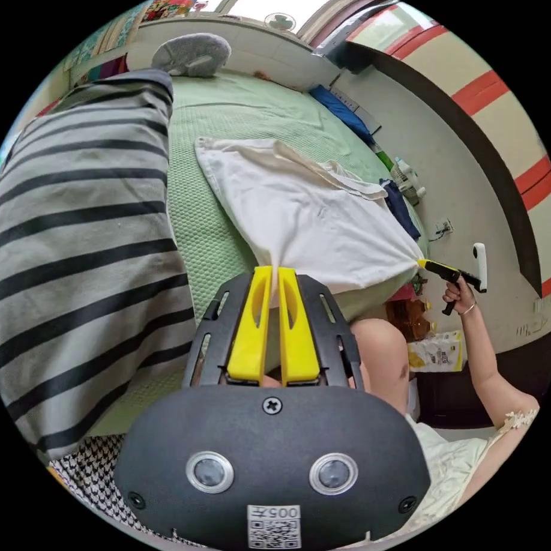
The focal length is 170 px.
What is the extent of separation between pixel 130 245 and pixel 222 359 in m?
0.131

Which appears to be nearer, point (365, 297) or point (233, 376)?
point (233, 376)

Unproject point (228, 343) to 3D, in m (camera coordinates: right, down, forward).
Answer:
(-0.021, 0.031, 0.072)

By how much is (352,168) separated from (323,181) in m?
0.298

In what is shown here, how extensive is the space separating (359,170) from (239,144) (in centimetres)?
54.9

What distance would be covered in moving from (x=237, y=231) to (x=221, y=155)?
19.7 cm

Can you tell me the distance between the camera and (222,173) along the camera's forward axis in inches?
11.27

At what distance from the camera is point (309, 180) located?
1.289 feet

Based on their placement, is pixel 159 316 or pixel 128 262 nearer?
pixel 128 262

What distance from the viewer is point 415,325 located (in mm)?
1065

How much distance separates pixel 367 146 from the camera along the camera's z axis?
937mm

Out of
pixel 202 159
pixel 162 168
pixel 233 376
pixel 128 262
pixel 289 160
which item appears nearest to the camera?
pixel 233 376

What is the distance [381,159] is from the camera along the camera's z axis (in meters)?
1.027

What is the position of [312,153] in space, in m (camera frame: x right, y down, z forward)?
(0.124, -0.410, 0.474)

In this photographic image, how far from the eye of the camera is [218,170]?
288mm

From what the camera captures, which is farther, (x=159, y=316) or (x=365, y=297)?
(x=365, y=297)

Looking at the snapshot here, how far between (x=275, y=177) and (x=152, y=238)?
31.9 cm

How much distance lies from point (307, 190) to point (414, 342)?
151.1 centimetres

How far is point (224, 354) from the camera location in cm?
6.7

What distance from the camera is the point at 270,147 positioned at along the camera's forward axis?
0.357 m

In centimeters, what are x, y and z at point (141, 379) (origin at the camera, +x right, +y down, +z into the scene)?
(-14.1, 10.9, 12.3)

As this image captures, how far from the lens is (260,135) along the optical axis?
0.389 m

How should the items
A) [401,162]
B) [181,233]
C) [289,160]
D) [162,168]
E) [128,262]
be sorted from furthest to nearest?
[401,162], [289,160], [181,233], [162,168], [128,262]
